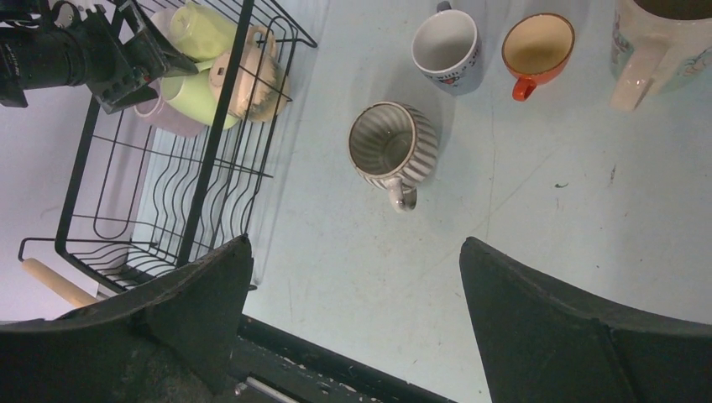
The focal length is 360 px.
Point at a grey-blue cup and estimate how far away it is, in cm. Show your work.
Position in the image: (447, 46)
Opposite edges: (422, 25), (481, 72)
Span in pixels = sqrt((481 - 422)**2 + (72 - 25)**2) = 75 px
True span ~ 8.1 cm
Distance from the camera = focal length * true span / span in pixels = 360 * 8.1 / 75 = 38.9 cm
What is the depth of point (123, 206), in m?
0.777
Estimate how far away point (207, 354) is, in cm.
10.5
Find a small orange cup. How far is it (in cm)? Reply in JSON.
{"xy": [537, 46], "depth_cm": 37.4}
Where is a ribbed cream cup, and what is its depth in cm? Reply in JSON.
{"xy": [393, 147], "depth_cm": 47.0}
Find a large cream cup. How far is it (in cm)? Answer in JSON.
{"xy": [663, 38], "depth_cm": 25.0}
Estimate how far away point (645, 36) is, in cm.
25.9
